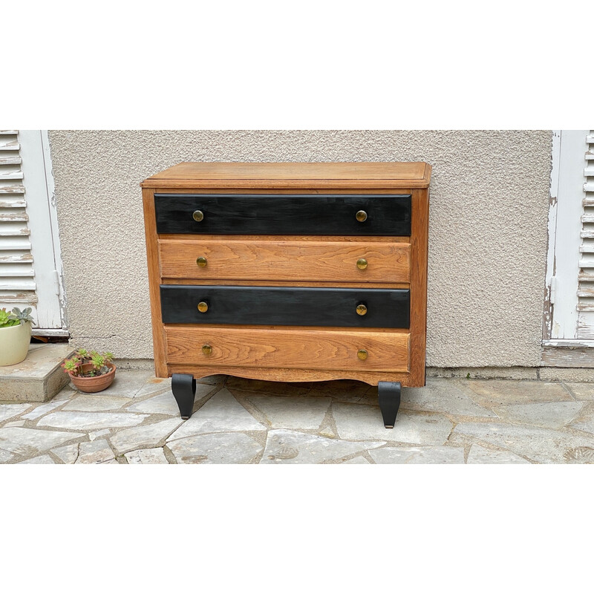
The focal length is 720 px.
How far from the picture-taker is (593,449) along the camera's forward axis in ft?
9.94

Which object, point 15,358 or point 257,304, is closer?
point 257,304

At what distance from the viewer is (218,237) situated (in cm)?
313

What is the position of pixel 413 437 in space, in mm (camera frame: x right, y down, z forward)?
(514, 623, 3180)

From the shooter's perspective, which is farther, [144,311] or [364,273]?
[144,311]

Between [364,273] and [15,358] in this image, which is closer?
[364,273]

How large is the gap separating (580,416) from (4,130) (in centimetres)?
323

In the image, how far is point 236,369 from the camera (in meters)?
3.28

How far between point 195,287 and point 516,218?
1.65 m

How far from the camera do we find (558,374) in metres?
3.80

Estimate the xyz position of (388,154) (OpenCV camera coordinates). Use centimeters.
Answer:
(46, -72, 362)

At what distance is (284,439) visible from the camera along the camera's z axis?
10.4 feet

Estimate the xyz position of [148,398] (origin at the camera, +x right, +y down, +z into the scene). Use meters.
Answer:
(-0.76, 0.52, 3.66)

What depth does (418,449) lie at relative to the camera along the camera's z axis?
10.1 ft

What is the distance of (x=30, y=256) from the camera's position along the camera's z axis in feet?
12.9

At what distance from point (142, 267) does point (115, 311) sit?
30cm

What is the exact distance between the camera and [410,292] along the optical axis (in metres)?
3.05

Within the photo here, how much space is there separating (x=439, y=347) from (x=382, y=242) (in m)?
1.04

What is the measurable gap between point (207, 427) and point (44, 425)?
30.6 inches

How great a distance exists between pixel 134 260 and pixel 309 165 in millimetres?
1118

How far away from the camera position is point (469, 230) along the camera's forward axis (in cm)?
366
